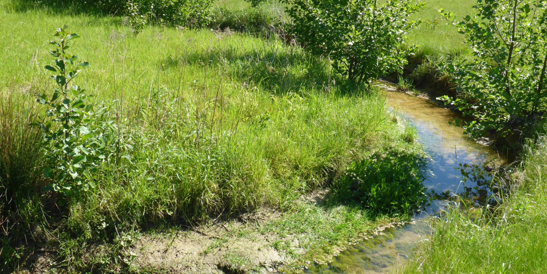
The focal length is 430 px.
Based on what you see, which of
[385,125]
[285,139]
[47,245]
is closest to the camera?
[47,245]

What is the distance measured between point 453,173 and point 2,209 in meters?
5.78

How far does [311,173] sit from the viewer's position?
5472mm

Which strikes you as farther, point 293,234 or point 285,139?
point 285,139

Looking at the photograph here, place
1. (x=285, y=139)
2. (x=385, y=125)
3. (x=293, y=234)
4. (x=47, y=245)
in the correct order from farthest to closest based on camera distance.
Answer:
(x=385, y=125)
(x=285, y=139)
(x=293, y=234)
(x=47, y=245)

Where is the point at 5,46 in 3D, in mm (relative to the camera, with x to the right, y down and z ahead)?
(-4686, -1571, 7400)

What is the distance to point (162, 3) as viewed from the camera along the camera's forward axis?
36.6 ft

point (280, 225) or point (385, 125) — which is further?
point (385, 125)

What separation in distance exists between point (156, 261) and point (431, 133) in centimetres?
577

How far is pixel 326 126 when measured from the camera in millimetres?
6231

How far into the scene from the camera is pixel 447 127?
829 cm

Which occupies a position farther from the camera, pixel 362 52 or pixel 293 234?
pixel 362 52

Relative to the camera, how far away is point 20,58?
6885 mm

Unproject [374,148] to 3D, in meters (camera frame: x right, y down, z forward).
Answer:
(1.53, 0.17, 6.53)

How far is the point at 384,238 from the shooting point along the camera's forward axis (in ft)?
15.6

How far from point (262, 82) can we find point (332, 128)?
1805 millimetres

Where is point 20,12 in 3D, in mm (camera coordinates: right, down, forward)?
(-6348, -3119, 10620)

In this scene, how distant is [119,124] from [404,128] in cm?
486

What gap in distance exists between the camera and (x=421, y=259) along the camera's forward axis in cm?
378

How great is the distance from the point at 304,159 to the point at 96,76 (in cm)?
346

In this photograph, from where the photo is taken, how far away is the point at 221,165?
4805mm

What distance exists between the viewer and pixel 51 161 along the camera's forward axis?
13.2ft

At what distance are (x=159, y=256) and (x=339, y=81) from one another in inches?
204
